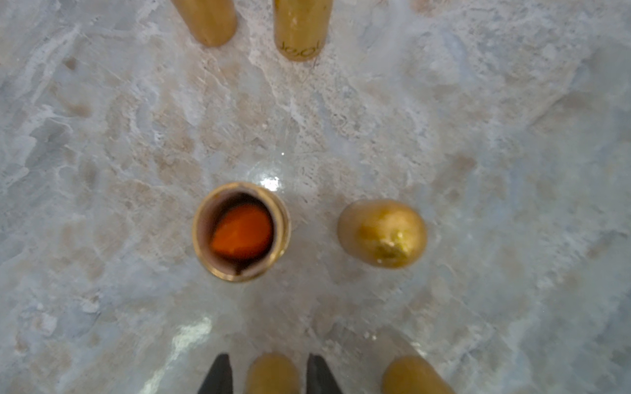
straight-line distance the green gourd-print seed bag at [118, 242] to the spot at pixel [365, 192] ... no green gourd-print seed bag in view
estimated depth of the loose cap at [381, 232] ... 8.4cm
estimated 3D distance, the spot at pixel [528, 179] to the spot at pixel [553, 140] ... 1.6cm
